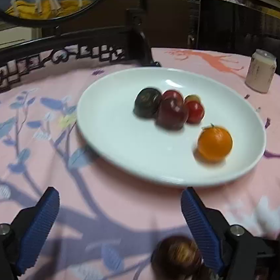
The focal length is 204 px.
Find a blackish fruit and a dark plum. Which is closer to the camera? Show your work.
Blackish fruit: at (147, 103), depth ≈ 26.8 cm
Dark plum: at (177, 256), depth ≈ 12.9 cm
Comparison: 12.9 < 26.8
Closer: dark plum
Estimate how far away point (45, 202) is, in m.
0.10
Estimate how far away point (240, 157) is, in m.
0.22
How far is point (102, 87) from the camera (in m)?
0.30
